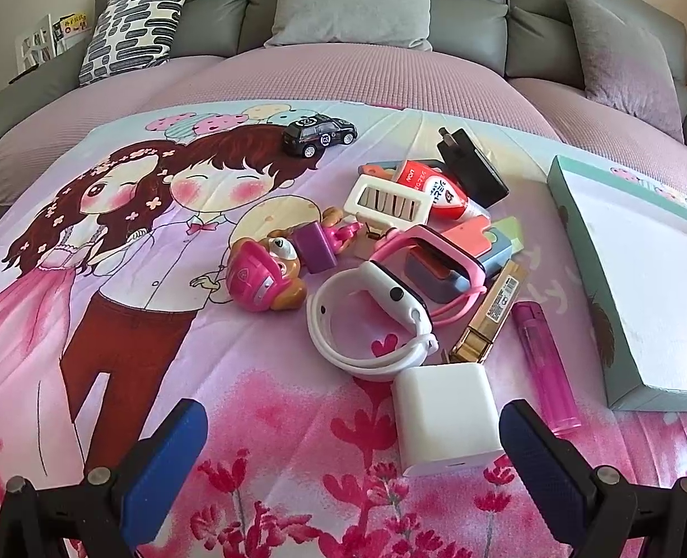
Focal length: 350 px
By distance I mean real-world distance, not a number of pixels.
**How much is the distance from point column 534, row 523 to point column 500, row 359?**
8.8 centimetres.

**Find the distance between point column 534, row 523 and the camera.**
10.3 centimetres.

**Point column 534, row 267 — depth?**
21.2 centimetres.

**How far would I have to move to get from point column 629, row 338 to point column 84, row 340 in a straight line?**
34.5 centimetres.

